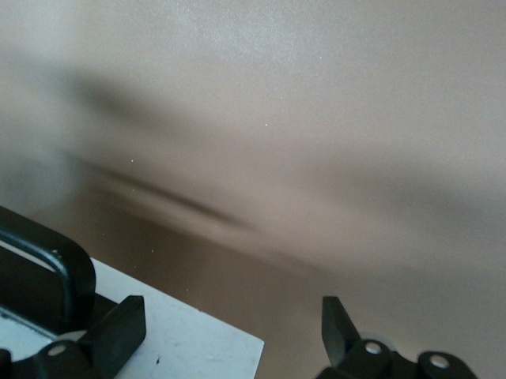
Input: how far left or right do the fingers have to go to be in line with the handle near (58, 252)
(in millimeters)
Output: Left 76 millimeters.
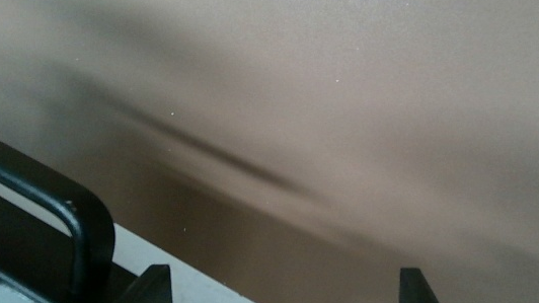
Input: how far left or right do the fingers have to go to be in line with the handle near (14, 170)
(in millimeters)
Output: Left 100 millimeters.
